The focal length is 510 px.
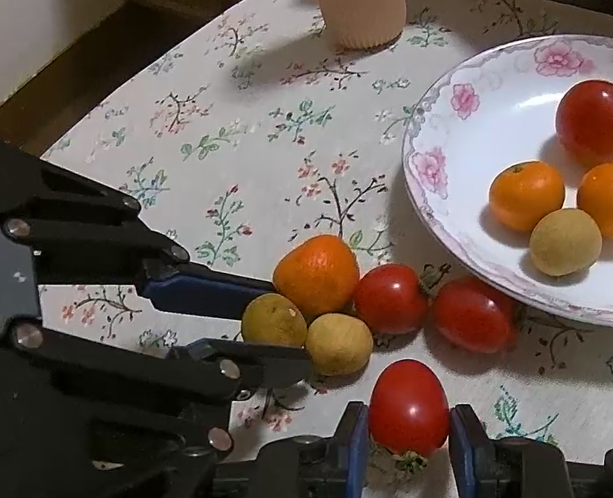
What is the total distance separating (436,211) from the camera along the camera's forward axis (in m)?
0.199

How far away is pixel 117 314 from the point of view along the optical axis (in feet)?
0.859

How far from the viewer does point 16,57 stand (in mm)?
906

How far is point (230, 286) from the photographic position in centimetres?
18.7

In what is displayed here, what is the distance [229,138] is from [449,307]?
19.2 cm

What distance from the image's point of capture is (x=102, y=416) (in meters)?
0.107

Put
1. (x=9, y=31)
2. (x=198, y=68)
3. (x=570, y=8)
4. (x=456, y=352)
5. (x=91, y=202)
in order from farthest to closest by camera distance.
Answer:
(x=9, y=31) > (x=198, y=68) > (x=570, y=8) > (x=456, y=352) > (x=91, y=202)

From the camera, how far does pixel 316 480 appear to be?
3.71 inches

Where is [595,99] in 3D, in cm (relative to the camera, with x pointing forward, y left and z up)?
(19.4, -12.5, 7.0)

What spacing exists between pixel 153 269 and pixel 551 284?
5.84 inches

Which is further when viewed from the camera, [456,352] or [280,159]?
[280,159]

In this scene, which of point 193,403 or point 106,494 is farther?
point 193,403

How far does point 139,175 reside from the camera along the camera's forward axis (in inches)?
12.75

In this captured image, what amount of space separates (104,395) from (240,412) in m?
0.098

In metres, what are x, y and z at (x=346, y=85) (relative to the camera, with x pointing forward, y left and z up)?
(0.318, -0.023, 0.106)

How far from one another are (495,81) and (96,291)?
0.249m

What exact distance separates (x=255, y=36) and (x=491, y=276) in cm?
30.5

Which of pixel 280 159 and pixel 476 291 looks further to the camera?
pixel 280 159

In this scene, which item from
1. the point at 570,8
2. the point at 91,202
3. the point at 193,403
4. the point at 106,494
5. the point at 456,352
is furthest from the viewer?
the point at 570,8

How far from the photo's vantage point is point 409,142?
22.3 cm

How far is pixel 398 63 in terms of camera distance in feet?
1.046

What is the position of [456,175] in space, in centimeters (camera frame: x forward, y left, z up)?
(22.9, -6.9, 3.5)

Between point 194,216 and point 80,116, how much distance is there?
0.937 metres
